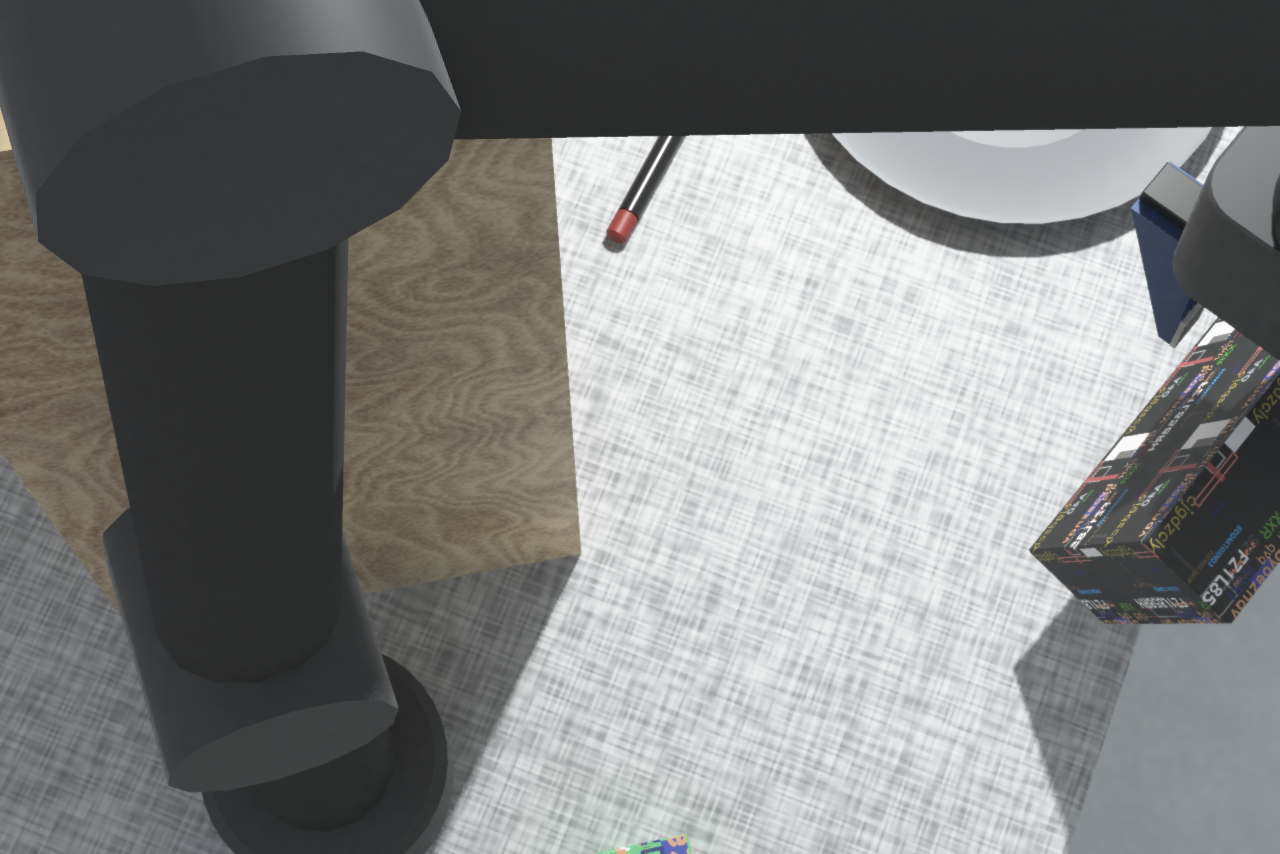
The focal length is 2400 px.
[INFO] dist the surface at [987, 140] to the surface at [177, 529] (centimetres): 48.0
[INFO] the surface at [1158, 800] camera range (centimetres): 167.6
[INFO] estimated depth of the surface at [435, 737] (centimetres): 80.1
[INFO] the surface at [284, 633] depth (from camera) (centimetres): 58.2
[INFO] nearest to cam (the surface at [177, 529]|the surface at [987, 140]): surface at [177, 529]
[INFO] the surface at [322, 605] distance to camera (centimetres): 58.8
